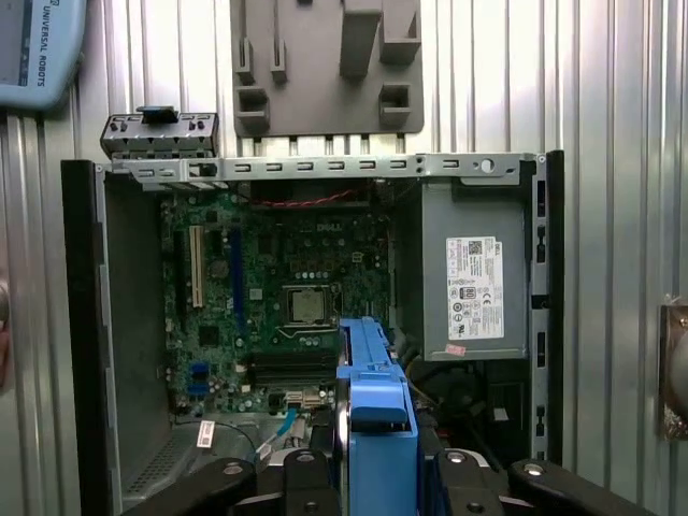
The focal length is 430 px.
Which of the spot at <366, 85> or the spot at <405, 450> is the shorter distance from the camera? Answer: Of the two, the spot at <366, 85> and the spot at <405, 450>, the one nearest the camera is the spot at <405, 450>.
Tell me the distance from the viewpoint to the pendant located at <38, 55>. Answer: Measured from the camera, the pendant located at <38, 55> is 42.5cm away.
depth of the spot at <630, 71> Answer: As far as I can tell, the spot at <630, 71> is 47.4cm from the camera.
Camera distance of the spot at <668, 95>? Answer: The camera sees the spot at <668, 95> at a depth of 47.5cm.
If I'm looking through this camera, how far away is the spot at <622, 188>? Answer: The spot at <622, 188> appears at a camera distance of 47.9cm.
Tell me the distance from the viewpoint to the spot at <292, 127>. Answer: The scene depth at the spot at <292, 127> is 46.2cm.
